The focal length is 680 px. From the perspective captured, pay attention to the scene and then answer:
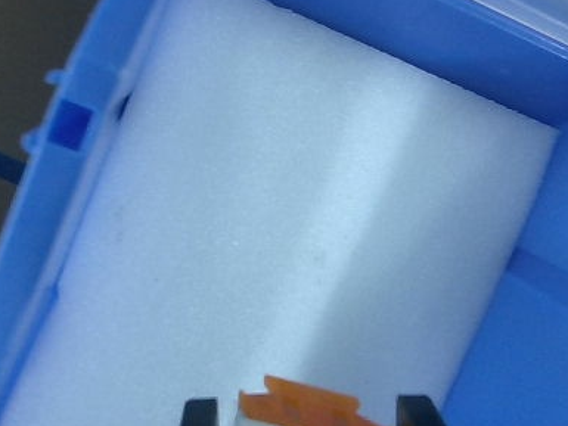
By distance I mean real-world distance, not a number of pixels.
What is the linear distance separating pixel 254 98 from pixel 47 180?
0.419 ft

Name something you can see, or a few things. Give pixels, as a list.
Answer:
- blue bin [120, 87]

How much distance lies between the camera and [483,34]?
0.264 m

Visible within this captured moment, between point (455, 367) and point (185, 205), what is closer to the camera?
point (185, 205)

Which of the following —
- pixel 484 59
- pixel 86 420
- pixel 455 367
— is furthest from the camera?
pixel 455 367

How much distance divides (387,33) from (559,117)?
9.0 cm

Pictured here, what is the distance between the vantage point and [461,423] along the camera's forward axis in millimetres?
319

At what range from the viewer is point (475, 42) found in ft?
0.886

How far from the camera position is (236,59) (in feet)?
0.940

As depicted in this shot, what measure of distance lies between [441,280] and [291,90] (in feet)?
0.370

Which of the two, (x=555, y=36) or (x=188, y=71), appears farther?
(x=188, y=71)

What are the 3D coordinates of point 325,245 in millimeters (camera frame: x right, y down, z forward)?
(19, 15, 310)

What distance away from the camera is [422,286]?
320 millimetres

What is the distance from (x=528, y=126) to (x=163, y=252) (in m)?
0.175

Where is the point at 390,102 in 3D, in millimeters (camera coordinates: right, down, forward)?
(47, -49, 303)

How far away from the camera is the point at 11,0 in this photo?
276 millimetres

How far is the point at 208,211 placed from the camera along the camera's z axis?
298 millimetres

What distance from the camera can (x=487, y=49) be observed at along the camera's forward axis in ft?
0.894
